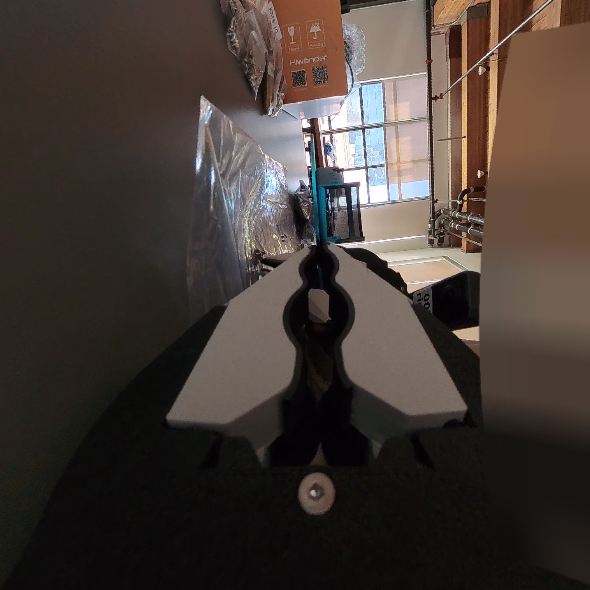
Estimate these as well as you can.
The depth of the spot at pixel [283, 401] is 0.07 m.
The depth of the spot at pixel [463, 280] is 0.24 m.
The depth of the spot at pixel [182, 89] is 0.13 m.
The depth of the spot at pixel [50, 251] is 0.07 m.
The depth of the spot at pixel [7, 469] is 0.06 m.
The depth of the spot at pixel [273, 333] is 0.09 m.
